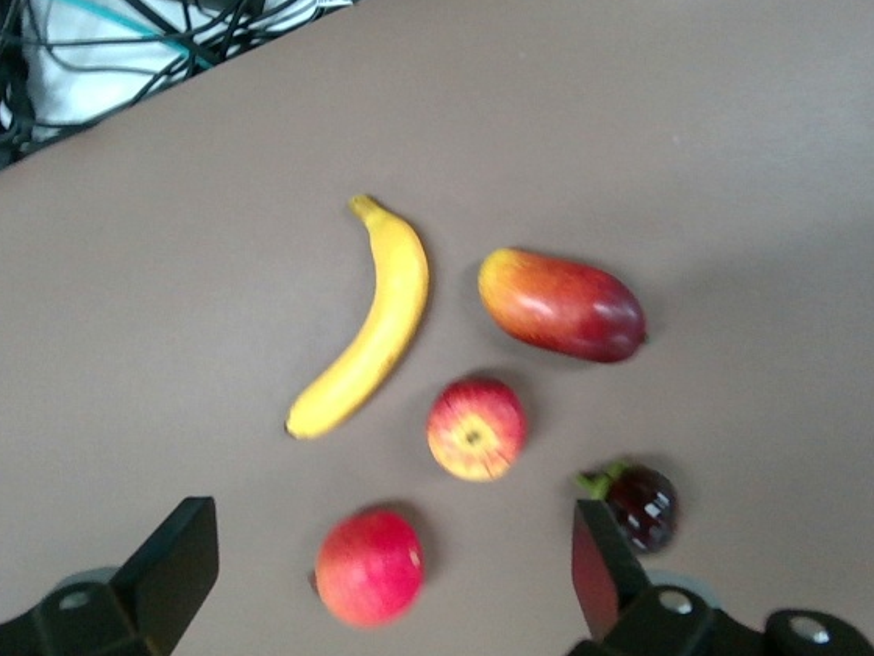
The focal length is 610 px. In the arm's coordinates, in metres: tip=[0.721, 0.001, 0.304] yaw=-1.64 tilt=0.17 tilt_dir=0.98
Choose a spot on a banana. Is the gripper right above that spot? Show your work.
Banana: at (369, 320)
Spot straight below the gripper: (471, 390)
Error right in the image ≈ -0.076 m
Error up in the image ≈ 0.048 m
Image right, in the arm's axes = (cos(yaw), sin(yaw)) = (cos(-1.64), sin(-1.64)) = (-0.069, -0.998)
Image up, in the arm's axes = (-sin(yaw), cos(yaw)) = (0.998, -0.069)
Move = error right * image right + error up * image up = -0.076 * (-0.069, -0.998) + 0.048 * (0.998, -0.069) = (0.053, 0.073) m
New position = tip + move = (0.721, 0.001) + (0.053, 0.073) = (0.774, 0.074) m
Length of the move = sqrt(0.053^2 + 0.073^2) = 0.090 m
Lined up (within 0.02 m)? 0.090 >= 0.02, so no
